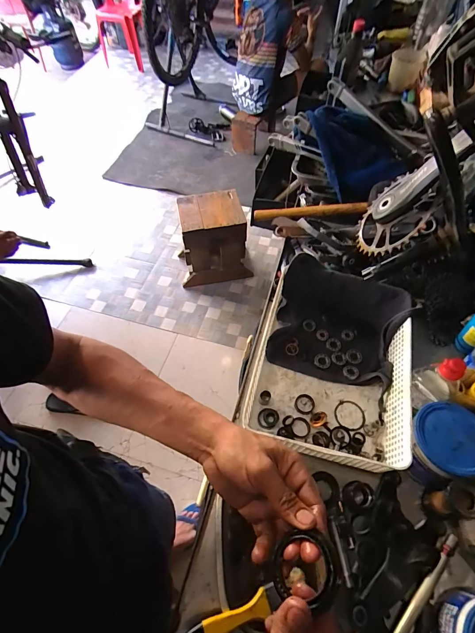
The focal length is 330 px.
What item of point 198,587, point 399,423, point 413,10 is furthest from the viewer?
point 413,10

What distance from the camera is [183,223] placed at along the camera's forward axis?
4.906ft

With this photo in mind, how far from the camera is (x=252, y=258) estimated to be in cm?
194.7

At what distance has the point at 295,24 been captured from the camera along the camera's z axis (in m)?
1.788

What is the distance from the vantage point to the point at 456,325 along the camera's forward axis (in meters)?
0.647

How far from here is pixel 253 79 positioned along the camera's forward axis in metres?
2.116

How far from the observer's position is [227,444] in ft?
1.078

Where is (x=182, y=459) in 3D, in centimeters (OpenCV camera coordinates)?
(-22.0, 57.1, 130.9)

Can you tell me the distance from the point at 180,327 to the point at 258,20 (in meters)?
1.784

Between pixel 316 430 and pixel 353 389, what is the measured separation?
0.111 metres

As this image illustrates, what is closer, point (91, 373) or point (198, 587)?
point (91, 373)

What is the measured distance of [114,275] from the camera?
1853mm

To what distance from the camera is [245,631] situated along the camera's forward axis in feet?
1.324

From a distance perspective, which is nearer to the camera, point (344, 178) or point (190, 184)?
point (344, 178)

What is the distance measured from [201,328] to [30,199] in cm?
158.5

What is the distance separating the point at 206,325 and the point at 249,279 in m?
0.382

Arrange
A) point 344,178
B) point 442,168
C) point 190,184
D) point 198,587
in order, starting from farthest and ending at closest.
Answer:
point 190,184
point 344,178
point 198,587
point 442,168

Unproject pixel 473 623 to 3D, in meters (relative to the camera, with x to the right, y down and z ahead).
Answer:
(0.262, 0.341, 0.364)

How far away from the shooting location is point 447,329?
0.649m

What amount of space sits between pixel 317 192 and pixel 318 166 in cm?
6.4

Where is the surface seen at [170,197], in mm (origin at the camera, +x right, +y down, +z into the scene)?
(-440, -780, 2156)

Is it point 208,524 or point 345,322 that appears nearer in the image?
point 208,524

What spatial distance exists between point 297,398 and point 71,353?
0.375 meters
